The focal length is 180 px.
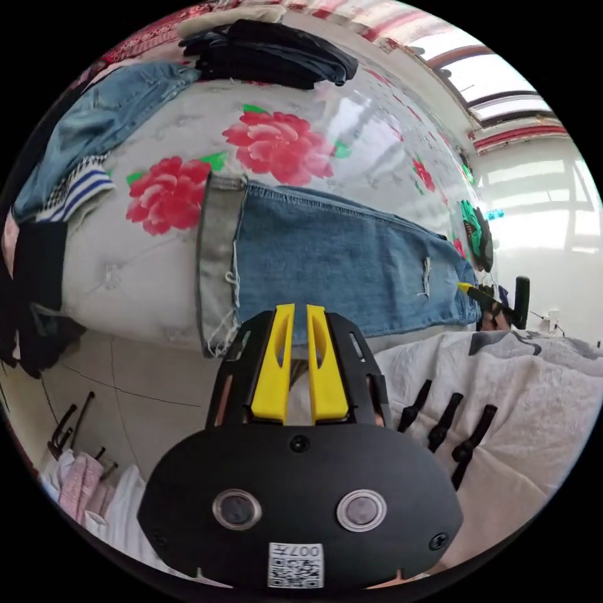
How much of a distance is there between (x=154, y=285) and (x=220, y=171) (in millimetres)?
170

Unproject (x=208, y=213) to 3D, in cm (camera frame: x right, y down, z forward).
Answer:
(-10.8, -10.6, 16.7)

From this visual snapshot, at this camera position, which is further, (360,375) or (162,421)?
(162,421)

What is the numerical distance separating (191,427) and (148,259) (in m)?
1.159

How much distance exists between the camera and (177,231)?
0.541 ft

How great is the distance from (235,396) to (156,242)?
202mm

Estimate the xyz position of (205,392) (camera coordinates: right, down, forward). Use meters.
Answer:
(-0.576, 0.503, 0.876)

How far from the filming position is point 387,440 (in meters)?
0.045

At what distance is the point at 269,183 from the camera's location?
21.0cm

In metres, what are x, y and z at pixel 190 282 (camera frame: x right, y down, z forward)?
(-0.127, -0.028, 0.174)

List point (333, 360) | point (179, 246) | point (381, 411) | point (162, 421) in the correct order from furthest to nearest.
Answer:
point (162, 421) > point (179, 246) > point (333, 360) > point (381, 411)

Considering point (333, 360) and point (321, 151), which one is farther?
point (321, 151)

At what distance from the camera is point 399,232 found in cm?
29.9

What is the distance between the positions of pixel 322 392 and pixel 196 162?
0.297 m

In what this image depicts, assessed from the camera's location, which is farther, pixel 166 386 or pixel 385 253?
pixel 166 386

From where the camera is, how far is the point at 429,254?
0.353m

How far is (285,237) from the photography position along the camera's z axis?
0.209m

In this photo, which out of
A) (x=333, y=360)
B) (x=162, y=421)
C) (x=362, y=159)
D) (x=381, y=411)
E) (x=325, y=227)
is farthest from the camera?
(x=162, y=421)

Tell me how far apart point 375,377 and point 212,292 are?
175mm

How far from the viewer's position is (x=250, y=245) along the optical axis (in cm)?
19.3

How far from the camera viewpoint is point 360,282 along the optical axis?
261 mm

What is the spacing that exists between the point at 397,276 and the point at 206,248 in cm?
31.1

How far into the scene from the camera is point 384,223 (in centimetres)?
27.9
